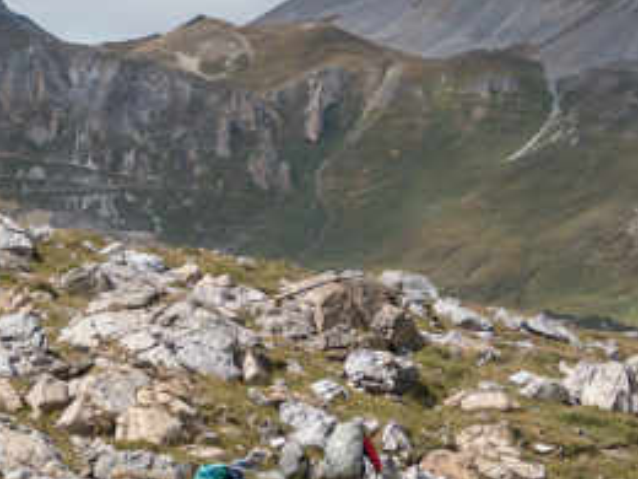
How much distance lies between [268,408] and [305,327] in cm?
1353

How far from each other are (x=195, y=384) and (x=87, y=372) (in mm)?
4903

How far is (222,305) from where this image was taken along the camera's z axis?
5417cm

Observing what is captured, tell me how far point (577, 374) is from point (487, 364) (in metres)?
6.02

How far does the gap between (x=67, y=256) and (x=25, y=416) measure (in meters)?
35.1

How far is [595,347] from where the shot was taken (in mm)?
74719

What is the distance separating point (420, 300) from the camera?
70.2m

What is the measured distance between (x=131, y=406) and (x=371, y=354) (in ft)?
50.3

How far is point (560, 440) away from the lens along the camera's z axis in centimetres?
3991

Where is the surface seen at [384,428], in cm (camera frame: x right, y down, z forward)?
(306, 885, 3916)

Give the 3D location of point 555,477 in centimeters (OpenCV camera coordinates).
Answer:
(1030, 1036, 3596)

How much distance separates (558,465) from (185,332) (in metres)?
20.4

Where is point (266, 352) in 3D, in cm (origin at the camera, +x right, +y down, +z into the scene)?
(-277, 613, 4574)

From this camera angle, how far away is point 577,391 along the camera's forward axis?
49857 millimetres

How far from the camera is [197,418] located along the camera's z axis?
35379 mm

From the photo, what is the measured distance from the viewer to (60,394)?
118 ft

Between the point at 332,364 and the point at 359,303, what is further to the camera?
the point at 359,303

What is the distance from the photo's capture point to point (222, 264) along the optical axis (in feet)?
237

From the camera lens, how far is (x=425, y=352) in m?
53.3
